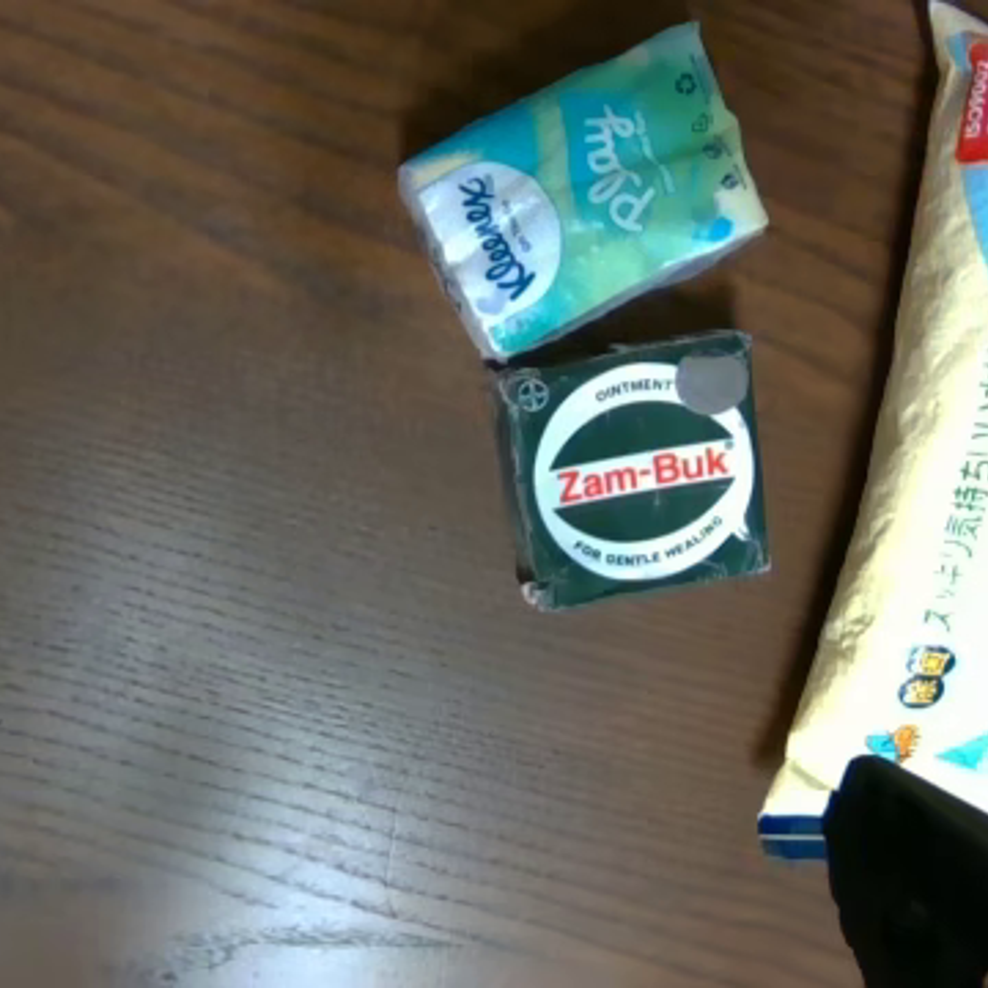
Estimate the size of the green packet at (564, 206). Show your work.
Actual size ≈ 7.6 cm
Edges: (438, 265), (736, 126)
Size in pixels = √((736 − 438)² + (265 − 126)²) = 329 px
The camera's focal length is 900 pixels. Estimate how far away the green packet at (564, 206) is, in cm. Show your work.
Distance = focal length × actual size / size in pixels = 900 × 7.6 / 329 = 20.8 cm
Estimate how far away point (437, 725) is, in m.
0.262
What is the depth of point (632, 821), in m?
0.270
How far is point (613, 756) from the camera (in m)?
0.266
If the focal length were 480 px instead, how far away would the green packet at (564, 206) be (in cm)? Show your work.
Distance = focal length × actual size / size in pixels = 480 × 7.6 / 329 = 11.1 cm
